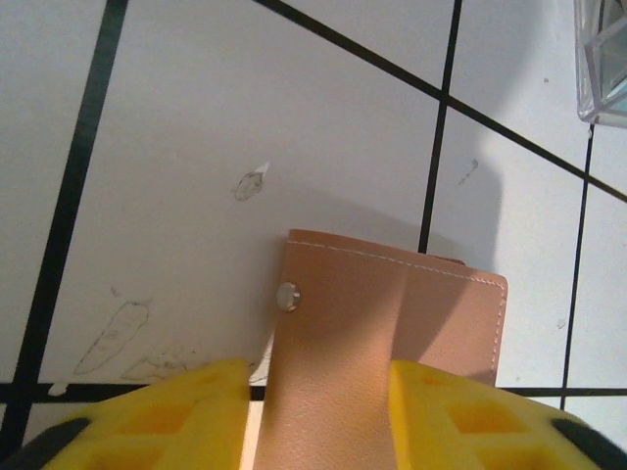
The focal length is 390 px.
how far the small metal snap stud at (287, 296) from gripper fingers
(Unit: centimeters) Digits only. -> 2.3
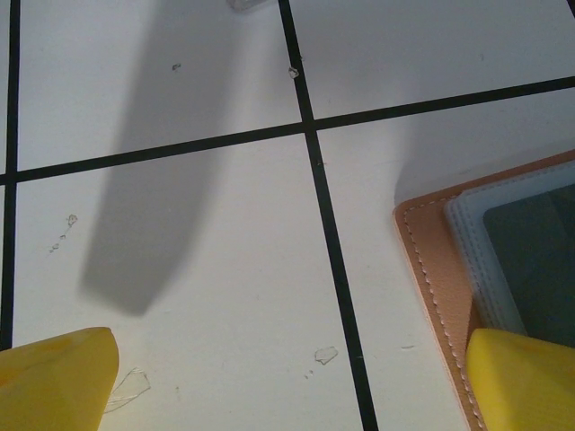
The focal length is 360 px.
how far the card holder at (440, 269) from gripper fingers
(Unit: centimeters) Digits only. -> 4.7
